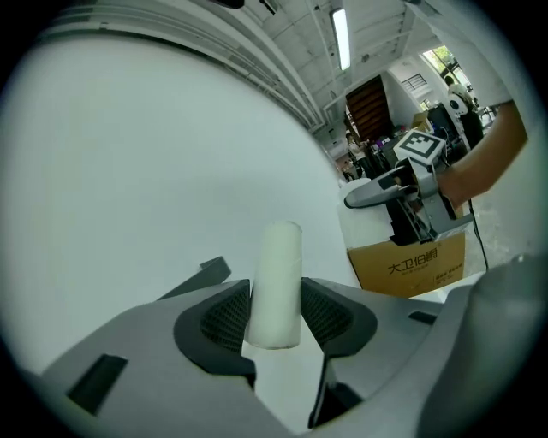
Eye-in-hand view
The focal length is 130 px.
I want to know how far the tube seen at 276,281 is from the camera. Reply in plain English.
The tube seen at 276,281 appears at a camera distance of 94 mm.
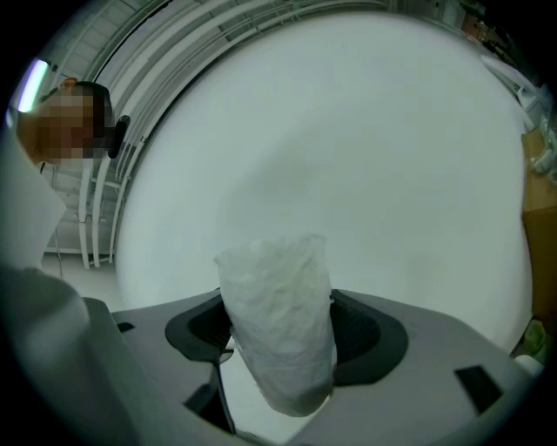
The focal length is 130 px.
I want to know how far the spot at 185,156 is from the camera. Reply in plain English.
The spot at 185,156 appears at a camera distance of 431 mm.
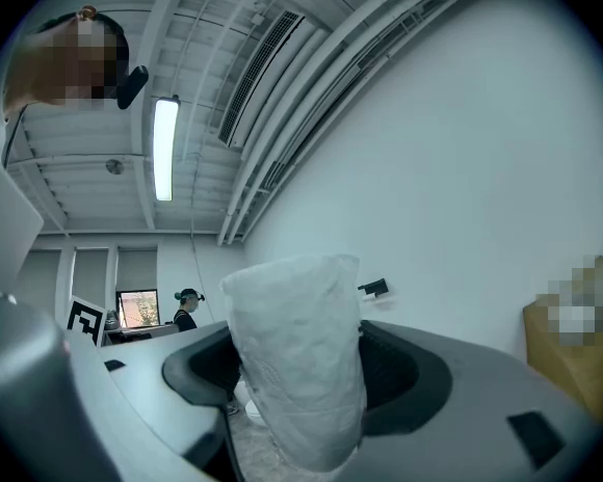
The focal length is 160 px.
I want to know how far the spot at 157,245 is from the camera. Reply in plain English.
The spot at 157,245 appears at a camera distance of 2249 mm.
